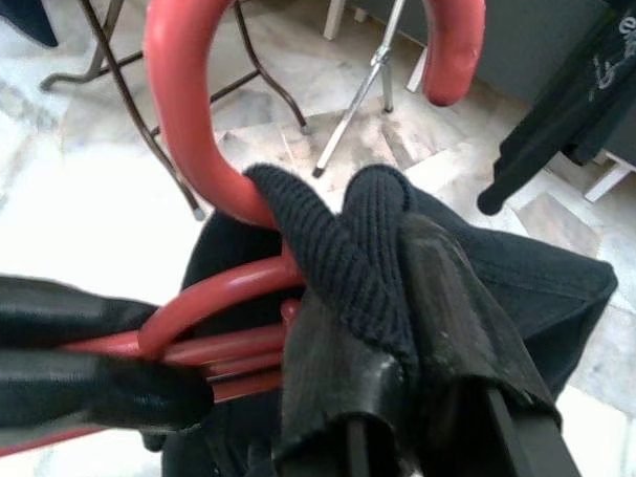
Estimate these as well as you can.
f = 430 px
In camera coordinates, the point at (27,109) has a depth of 1094 mm.
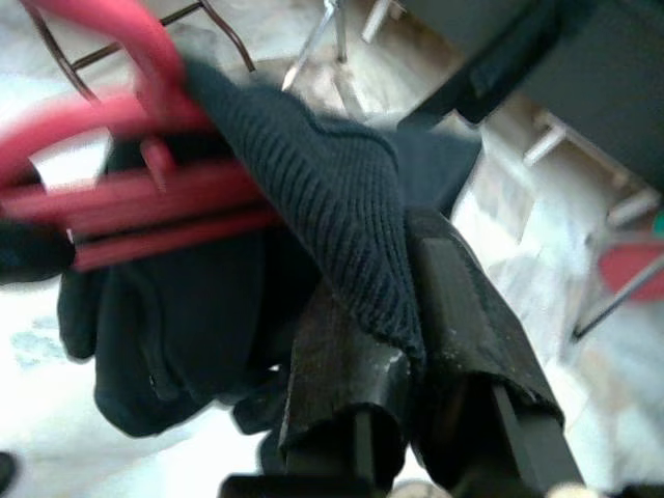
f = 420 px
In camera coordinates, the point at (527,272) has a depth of 1151 mm.
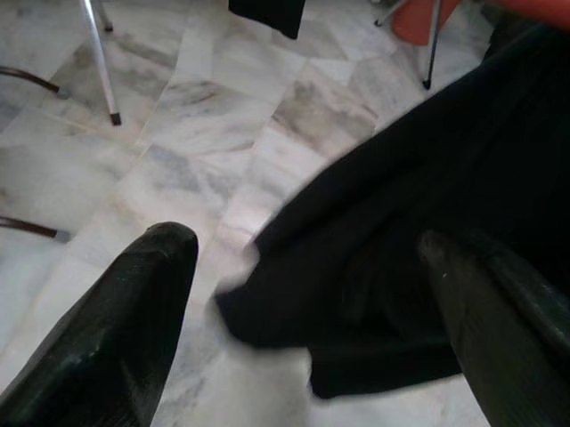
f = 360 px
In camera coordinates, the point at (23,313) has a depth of 676 mm.
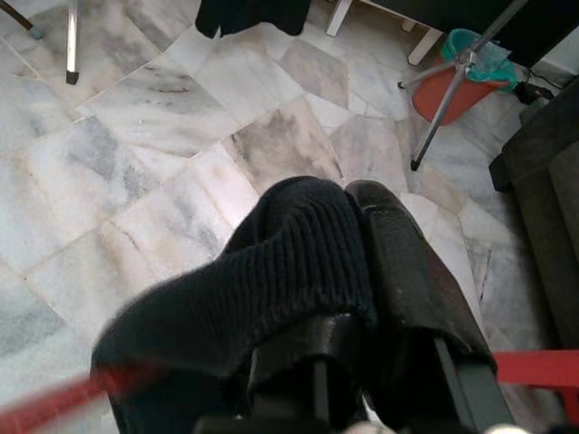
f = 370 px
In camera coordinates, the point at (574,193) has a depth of 971 mm.
